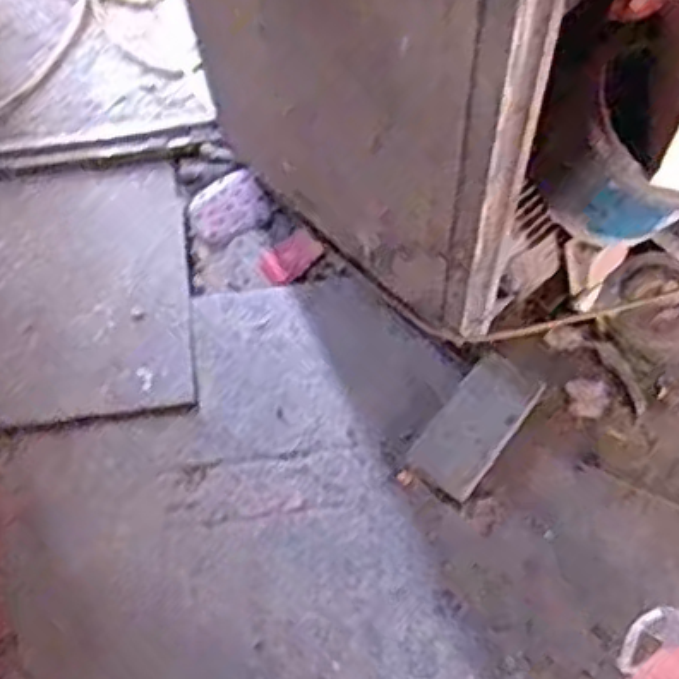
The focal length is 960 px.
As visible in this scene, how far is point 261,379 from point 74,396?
1.030 feet

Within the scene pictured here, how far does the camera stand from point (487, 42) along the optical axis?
3.196ft

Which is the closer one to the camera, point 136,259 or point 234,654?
point 234,654

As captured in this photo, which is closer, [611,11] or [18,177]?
[611,11]

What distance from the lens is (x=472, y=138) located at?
3.682 ft

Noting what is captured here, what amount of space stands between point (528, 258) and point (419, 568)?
1.737ft

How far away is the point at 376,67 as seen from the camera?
3.859ft

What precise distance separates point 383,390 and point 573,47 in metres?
0.611

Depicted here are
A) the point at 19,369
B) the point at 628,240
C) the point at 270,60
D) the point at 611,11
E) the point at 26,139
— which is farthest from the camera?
the point at 26,139

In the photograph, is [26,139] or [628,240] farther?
[26,139]

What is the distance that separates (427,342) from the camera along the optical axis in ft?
5.233

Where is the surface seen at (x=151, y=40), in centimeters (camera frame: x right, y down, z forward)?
(-36.0, -57.3, 192.1)

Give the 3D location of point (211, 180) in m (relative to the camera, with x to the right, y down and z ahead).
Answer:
(-0.231, -0.285, 1.788)

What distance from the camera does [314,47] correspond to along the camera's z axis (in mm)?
1243

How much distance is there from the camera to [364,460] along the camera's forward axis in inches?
61.71

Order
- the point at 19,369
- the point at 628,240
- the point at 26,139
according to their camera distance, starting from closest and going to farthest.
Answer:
1. the point at 628,240
2. the point at 19,369
3. the point at 26,139

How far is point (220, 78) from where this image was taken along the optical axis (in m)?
1.516

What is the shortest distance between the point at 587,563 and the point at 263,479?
0.541 meters

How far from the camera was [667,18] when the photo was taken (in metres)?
1.163

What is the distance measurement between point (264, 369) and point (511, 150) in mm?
672

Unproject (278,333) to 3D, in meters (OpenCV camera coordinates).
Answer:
(-0.104, -0.008, 1.662)

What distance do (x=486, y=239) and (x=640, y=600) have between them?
64.8 centimetres

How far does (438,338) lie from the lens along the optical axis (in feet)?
5.231
